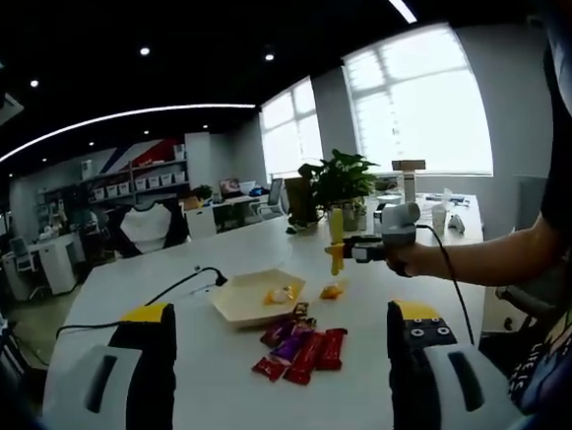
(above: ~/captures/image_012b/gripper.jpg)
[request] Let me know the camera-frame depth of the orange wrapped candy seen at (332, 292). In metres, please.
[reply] 0.42 m, roughly.
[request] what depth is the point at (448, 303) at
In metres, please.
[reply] Looks like 0.29 m.
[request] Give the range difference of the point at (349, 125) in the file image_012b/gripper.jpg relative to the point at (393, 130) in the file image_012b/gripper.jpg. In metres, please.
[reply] By about 0.42 m.
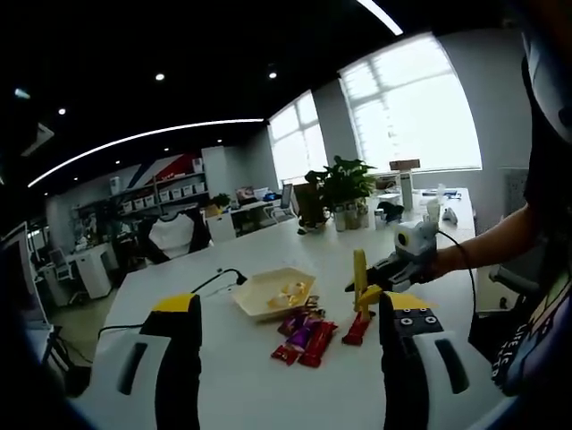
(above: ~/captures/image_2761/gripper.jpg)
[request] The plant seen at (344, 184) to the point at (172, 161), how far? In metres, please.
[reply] I get 4.93 m.
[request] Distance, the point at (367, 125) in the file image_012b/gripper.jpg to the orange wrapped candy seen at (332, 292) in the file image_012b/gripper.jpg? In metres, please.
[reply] They're about 2.45 m apart.
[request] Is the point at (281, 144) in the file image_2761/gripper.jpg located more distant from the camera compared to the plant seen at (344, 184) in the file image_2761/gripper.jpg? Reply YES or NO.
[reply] YES
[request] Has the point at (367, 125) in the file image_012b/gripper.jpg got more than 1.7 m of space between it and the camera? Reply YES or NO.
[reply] YES
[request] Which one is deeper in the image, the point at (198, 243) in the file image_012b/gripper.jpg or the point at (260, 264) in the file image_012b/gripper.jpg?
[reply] The point at (198, 243) in the file image_012b/gripper.jpg is deeper.
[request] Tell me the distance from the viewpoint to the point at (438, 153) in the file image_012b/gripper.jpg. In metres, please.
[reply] I'd estimate 1.69 m.
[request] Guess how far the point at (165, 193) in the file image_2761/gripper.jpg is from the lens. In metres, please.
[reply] Its depth is about 3.86 m.
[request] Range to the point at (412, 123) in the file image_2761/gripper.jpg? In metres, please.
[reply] 1.73 m.
